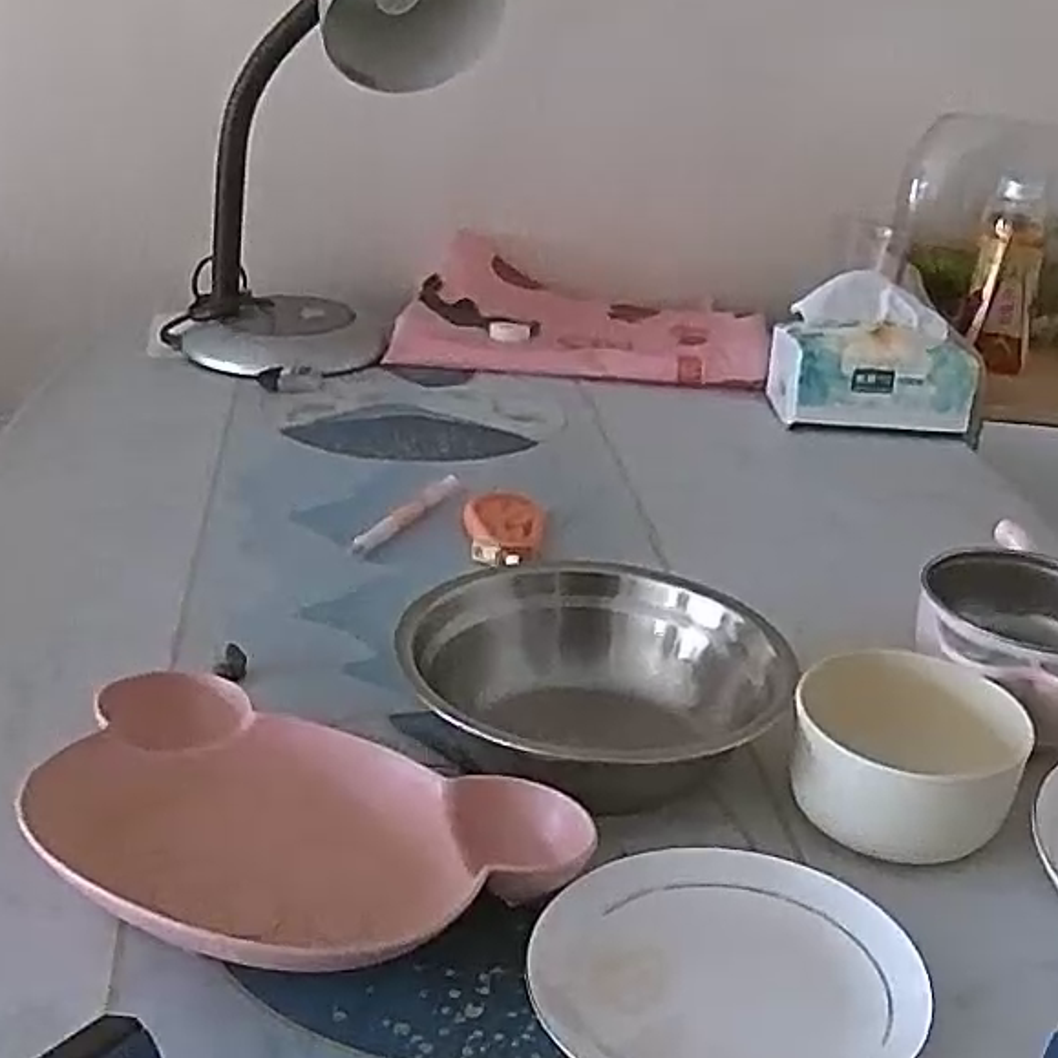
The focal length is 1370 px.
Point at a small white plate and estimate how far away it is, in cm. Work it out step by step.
Location: (728, 980)
Opposite edges: (527, 985), (932, 985)
Size in pixels = 932 − 527 = 405 px
Actual size ≈ 15.7 cm
Distance from the camera = focal length × actual size / size in pixels = 1370 × 15.7 / 405 = 53.1 cm
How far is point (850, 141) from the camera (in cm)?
132.8
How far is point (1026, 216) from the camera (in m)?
1.172
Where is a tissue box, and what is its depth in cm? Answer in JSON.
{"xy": [876, 371], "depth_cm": 107.7}
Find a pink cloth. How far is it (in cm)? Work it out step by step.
Location: (565, 326)
Opposite edges: (415, 300), (765, 323)
Size in pixels = √((765 − 415)² + (323 − 300)²) = 351 px
Actual size ≈ 33.0 cm
Distance from the camera = focal length × actual size / size in pixels = 1370 × 33.0 / 351 = 128.8 cm
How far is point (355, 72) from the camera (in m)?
0.933
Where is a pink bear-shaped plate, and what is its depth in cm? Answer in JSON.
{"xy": [302, 835], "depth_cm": 55.9}
